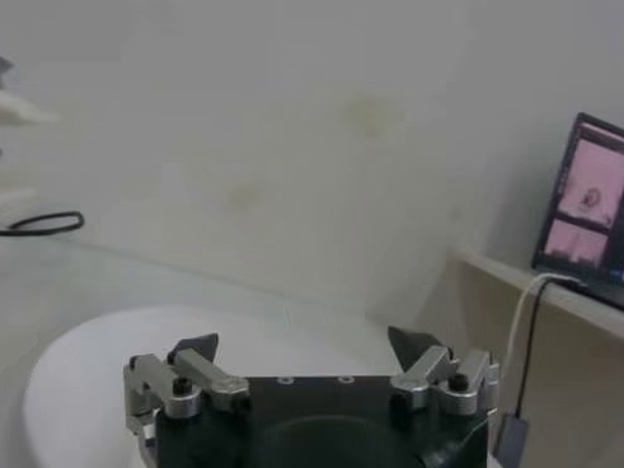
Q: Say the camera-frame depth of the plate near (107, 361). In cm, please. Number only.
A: 33
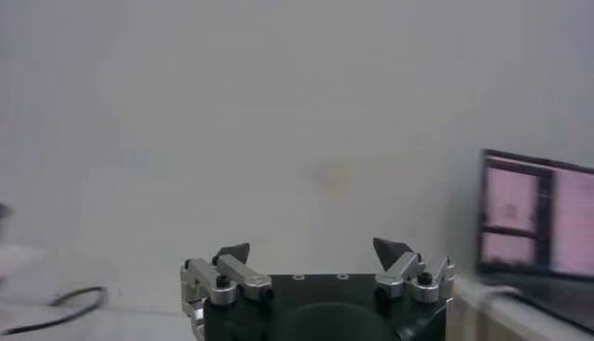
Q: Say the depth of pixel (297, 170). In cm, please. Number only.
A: 65
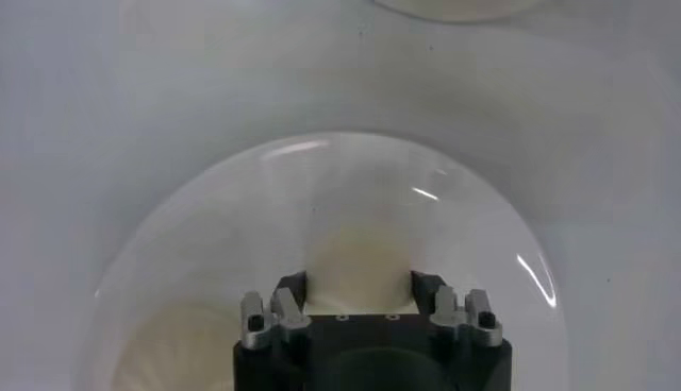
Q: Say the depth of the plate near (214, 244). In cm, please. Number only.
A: 22
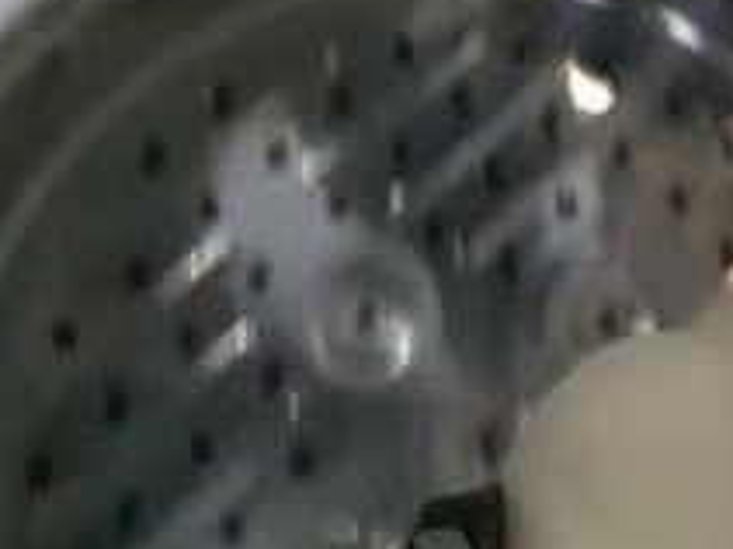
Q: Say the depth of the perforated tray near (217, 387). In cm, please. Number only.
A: 33
